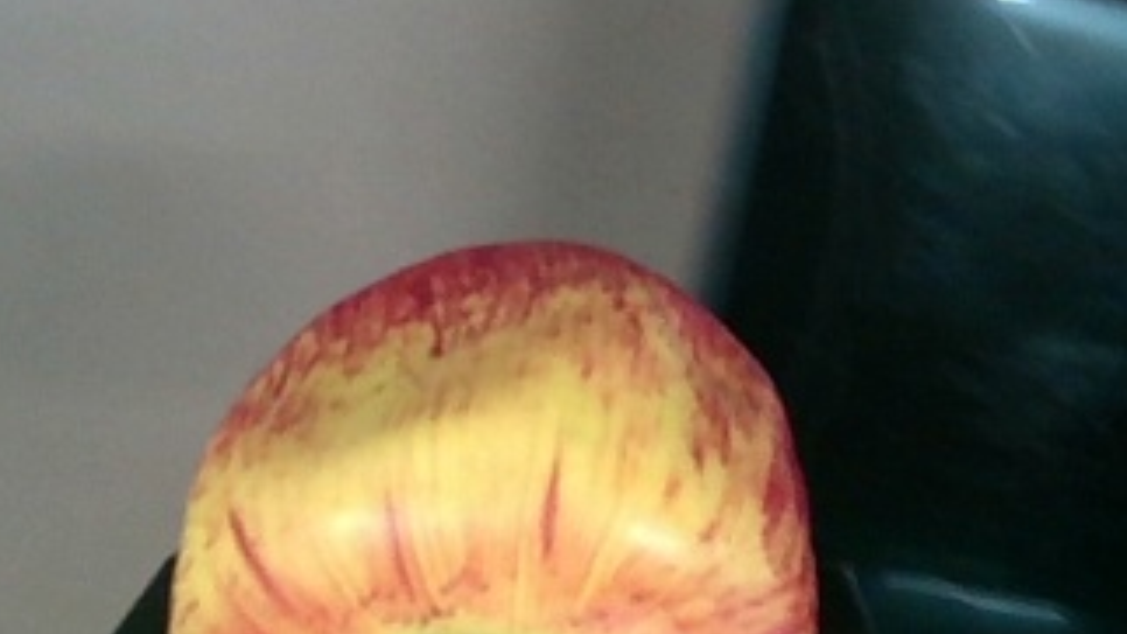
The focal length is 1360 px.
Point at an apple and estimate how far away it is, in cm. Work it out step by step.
Location: (491, 607)
Endpoints: (173, 609), (813, 609)
Apparent span = 813 − 173 = 640 px
Real span ≈ 5.9 cm
Distance = focal length × real span ÷ apparent span = 1360 × 5.9 ÷ 640 = 12.5 cm
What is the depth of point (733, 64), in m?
0.388
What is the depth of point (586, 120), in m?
0.392
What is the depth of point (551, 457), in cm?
11.8
